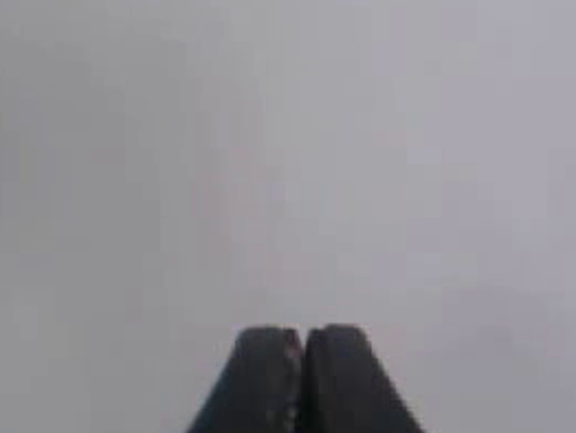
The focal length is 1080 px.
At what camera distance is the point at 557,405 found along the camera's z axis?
28.3cm

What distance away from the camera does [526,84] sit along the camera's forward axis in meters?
0.284

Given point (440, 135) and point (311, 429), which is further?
point (440, 135)

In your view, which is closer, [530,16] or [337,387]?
[337,387]

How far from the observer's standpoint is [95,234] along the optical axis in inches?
11.92

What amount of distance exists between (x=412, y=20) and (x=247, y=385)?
0.201 m

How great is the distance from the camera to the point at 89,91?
0.301m

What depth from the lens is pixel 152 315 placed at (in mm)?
301

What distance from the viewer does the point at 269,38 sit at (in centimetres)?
29.4

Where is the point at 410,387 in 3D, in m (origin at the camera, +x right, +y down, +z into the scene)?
(0.032, 0.044, 0.289)

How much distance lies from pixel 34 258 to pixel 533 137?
0.461 ft

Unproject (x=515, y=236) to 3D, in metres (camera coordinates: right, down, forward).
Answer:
(0.059, 0.005, 0.285)

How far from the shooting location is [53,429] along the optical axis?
306mm

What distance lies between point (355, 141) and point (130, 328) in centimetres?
8.0

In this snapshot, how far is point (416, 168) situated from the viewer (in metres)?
0.289

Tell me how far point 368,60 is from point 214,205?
58 mm

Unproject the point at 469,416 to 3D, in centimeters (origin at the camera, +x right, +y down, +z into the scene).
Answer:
(4.7, 5.1, 28.7)

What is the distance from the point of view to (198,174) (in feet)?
0.977

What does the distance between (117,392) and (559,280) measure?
122mm

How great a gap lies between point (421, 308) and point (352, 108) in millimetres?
56
